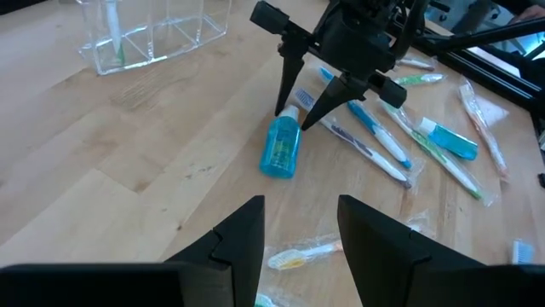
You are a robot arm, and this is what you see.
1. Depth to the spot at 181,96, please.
12.1 inches.
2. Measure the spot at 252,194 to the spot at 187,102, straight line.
5.0 inches.
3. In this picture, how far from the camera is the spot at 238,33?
15.9 inches.
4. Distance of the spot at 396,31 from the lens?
21.4 inches.
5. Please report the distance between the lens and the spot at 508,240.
12.9 inches.
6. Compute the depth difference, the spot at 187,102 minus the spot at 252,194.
1.6 inches.
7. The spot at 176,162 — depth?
10.2 inches.
